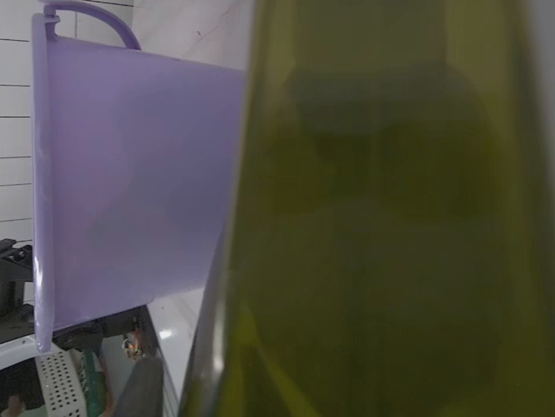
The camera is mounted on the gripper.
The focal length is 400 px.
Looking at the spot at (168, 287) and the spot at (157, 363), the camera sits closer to the spot at (157, 363).
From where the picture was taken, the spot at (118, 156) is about 19.8 cm away.
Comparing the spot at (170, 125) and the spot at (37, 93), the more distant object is the spot at (170, 125).
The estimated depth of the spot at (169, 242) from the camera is 23.1 cm.
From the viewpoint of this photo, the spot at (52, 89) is 18.0 cm away.
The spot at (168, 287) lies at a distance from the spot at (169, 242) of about 3.9 cm.
